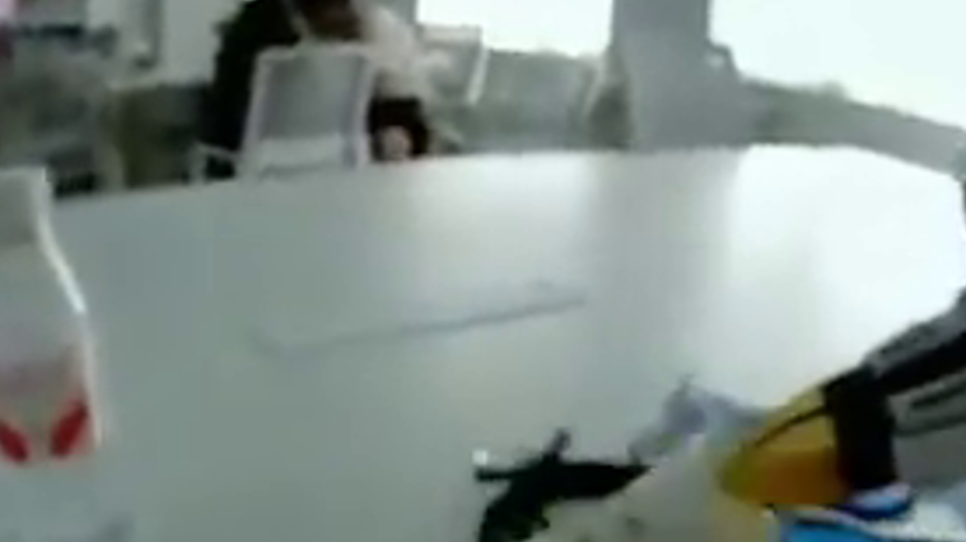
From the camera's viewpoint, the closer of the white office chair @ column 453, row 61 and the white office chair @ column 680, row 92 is the white office chair @ column 680, row 92.
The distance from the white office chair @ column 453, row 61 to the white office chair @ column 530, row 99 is 42.2 cm.
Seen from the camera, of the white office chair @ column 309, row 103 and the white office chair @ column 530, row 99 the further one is the white office chair @ column 530, row 99.
